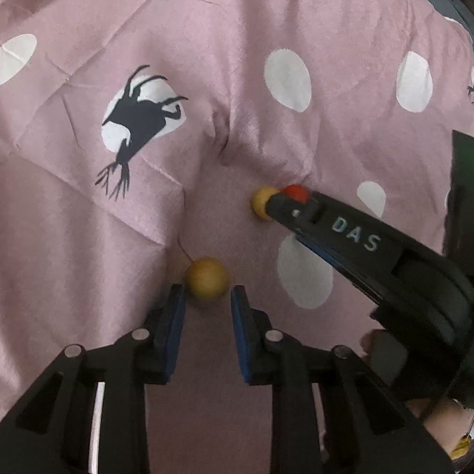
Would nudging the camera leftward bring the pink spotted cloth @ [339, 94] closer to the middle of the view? No.
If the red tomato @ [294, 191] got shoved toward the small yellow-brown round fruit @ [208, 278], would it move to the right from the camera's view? No.
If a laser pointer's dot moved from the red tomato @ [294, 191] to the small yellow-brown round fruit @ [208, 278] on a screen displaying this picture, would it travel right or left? Left.
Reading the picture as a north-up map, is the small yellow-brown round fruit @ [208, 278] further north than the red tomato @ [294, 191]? No.
